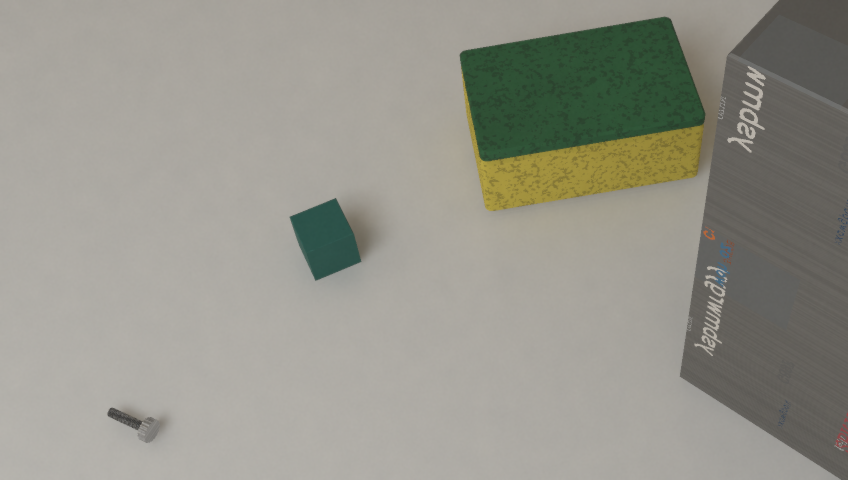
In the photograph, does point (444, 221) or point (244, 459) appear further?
point (444, 221)

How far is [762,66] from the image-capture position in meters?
0.301

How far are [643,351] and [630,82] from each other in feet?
0.367

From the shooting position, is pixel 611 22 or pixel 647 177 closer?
pixel 647 177

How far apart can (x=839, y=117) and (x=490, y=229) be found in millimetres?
219

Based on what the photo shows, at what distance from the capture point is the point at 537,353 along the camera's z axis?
0.459 meters

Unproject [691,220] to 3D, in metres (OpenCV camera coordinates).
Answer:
(0.112, -0.008, 0.488)

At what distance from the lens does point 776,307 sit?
0.369 meters

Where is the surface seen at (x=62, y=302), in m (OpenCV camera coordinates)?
(-0.154, 0.027, 0.498)

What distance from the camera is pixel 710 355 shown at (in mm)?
418

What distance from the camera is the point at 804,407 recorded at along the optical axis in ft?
1.308

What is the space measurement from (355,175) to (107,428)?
0.501 ft

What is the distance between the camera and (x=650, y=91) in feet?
1.567

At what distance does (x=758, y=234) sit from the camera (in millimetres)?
349

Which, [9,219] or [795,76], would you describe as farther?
[9,219]

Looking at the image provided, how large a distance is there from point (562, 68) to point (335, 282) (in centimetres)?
13.1

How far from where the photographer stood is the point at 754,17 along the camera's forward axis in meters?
0.552

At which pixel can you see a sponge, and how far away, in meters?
(582, 113), 0.475 meters

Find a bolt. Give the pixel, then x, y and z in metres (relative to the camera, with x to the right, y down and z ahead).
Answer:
(143,427), at (-0.108, 0.072, 0.448)
